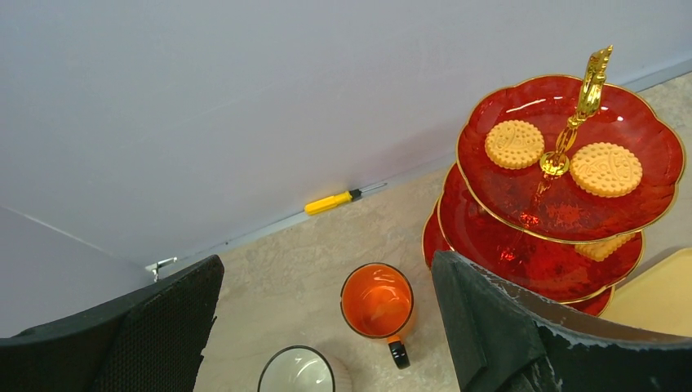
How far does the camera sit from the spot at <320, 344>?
Around 483 mm
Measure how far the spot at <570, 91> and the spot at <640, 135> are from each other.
Around 63 mm
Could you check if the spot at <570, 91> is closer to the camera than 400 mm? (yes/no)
Yes
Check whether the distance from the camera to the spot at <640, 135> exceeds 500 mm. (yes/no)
No
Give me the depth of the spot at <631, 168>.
Around 264 mm
